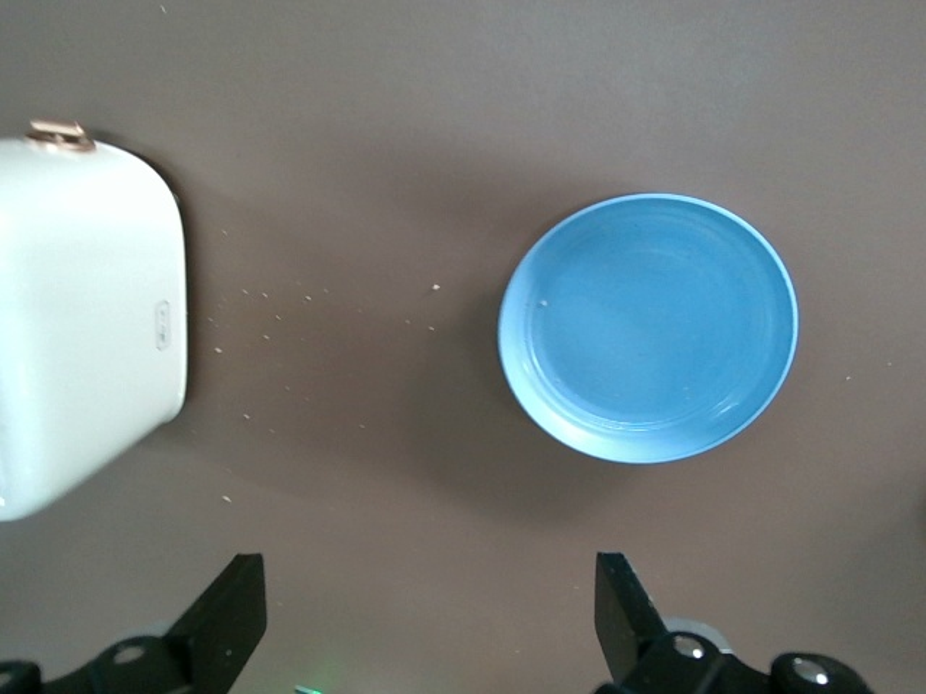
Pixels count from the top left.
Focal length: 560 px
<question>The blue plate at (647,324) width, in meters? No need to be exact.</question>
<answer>0.20 m</answer>
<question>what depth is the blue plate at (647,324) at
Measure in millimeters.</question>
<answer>400 mm</answer>
